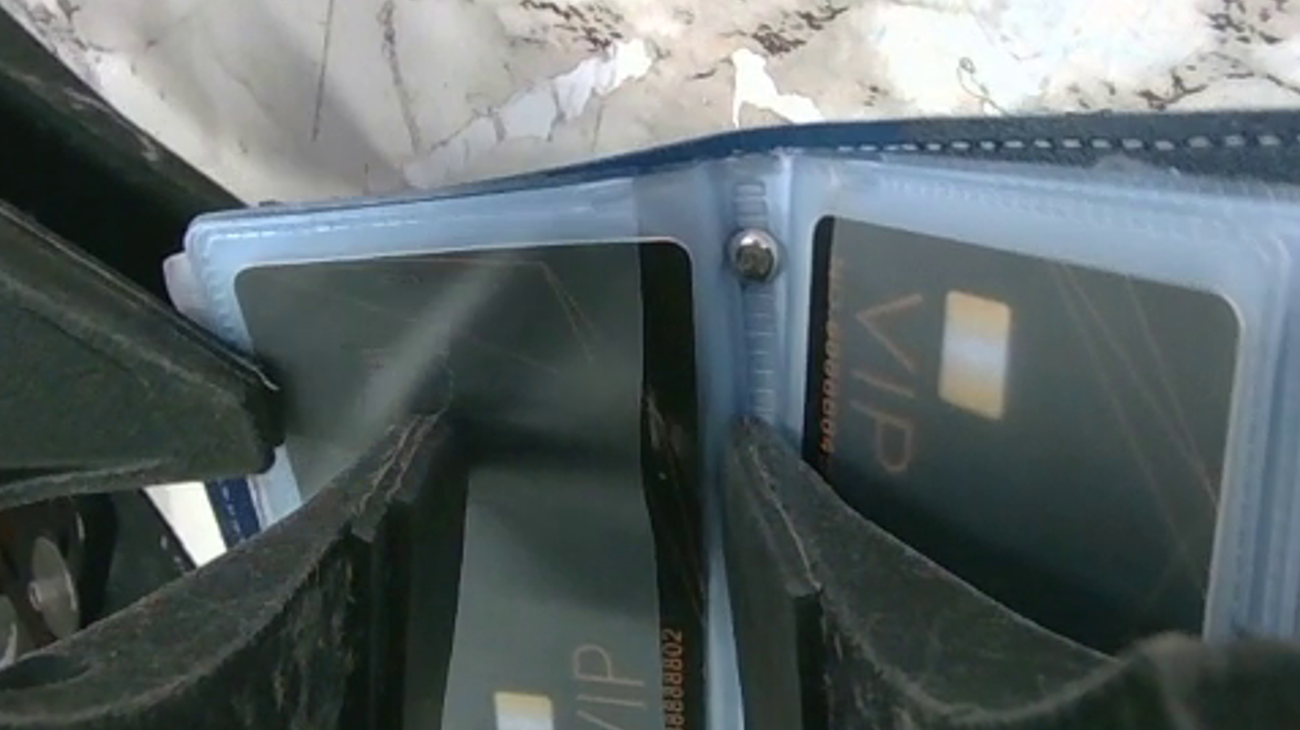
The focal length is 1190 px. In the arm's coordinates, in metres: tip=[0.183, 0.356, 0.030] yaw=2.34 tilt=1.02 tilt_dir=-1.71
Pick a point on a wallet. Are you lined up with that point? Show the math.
Wallet: pixel (1132, 344)
Where the gripper would land, going straight down: (589, 439)
Offset right in the picture ~ 0.067 m
Offset up in the picture ~ 0.020 m
Picture right, in the arm's axes = (cos(yaw), sin(yaw)) = (cos(2.34), sin(2.34)) = (-0.696, 0.718)
Picture up, in the arm's axes = (-sin(yaw), cos(yaw)) = (-0.718, -0.696)
Move = offset right * picture right + offset up * picture up = 0.067 * (-0.696, 0.718) + 0.020 * (-0.718, -0.696) = (-0.061, 0.034) m
New position = tip + move = (0.183, 0.356) + (-0.061, 0.034) = (0.122, 0.390) m
Length of the move = sqrt((-0.061)**2 + 0.034**2) = 0.070 m
Lined up (within 0.02 m)? 0.070 >= 0.02, so no
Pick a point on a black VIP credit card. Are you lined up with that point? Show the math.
Black VIP credit card: pixel (1020, 379)
Where the gripper would land, going straight down: (589, 439)
Offset right in the picture ~ 0.056 m
Offset up in the picture ~ 0.016 m
Picture right, in the arm's axes = (cos(yaw), sin(yaw)) = (cos(2.34), sin(2.34)) = (-0.696, 0.718)
Picture up, in the arm's axes = (-sin(yaw), cos(yaw)) = (-0.718, -0.696)
Move = offset right * picture right + offset up * picture up = 0.056 * (-0.696, 0.718) + 0.016 * (-0.718, -0.696) = (-0.050, 0.029) m
New position = tip + move = (0.183, 0.356) + (-0.050, 0.029) = (0.133, 0.385) m
Length of the move = sqrt((-0.050)**2 + 0.029**2) = 0.058 m
Lined up (within 0.02 m)? 0.058 >= 0.02, so no
